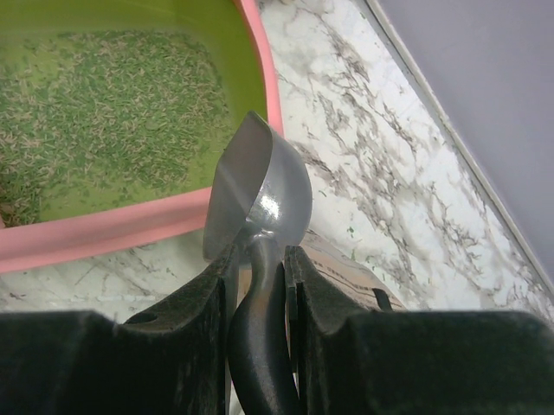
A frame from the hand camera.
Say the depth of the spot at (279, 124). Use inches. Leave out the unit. 13.1
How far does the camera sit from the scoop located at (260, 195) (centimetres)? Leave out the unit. 15.7
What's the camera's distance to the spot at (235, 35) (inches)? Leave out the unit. 15.3
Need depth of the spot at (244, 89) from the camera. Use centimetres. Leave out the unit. 42.9
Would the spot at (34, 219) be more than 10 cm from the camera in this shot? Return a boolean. true
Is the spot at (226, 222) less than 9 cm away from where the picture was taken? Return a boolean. false
